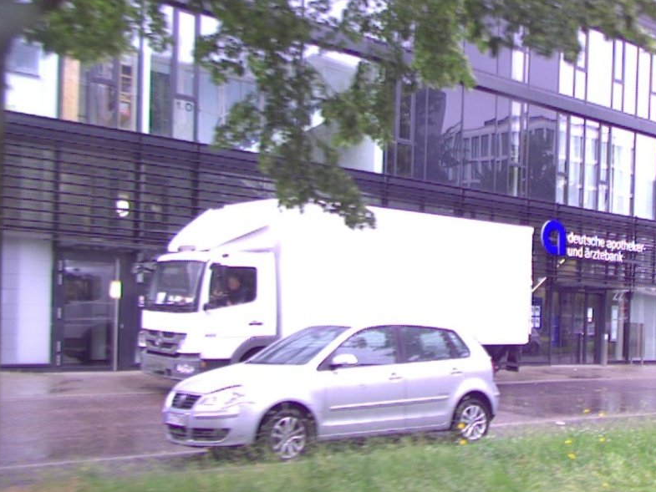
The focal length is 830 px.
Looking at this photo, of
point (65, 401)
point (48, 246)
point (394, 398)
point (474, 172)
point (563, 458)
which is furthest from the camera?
point (474, 172)

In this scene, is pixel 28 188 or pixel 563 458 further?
pixel 28 188

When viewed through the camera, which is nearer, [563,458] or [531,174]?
[563,458]

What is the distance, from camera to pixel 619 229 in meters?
27.4

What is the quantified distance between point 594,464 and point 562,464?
0.32 m

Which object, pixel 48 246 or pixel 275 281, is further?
pixel 48 246

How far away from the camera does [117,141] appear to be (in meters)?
19.2

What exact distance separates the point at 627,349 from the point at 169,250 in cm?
1803

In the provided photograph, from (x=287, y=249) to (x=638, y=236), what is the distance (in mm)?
17825

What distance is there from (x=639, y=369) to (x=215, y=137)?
822 inches

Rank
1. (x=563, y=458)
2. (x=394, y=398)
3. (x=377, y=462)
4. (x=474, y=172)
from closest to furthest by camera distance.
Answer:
(x=377, y=462)
(x=563, y=458)
(x=394, y=398)
(x=474, y=172)

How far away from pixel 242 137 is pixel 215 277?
7048 mm

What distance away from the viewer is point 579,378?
2050cm

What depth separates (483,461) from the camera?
692 cm

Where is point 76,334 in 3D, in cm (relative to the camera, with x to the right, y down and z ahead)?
(-608, 217, 2190)

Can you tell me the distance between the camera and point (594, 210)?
1048 inches

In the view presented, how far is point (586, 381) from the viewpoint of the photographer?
19805 mm

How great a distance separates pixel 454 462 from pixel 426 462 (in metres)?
0.25

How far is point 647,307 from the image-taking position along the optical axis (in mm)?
28538

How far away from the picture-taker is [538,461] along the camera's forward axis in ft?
23.6

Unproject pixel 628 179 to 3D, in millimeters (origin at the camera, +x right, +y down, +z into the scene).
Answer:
(10528, -2344, 28148)

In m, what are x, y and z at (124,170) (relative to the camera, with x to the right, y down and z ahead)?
(-4.18, -1.48, 18.92)

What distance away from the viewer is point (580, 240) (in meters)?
25.4
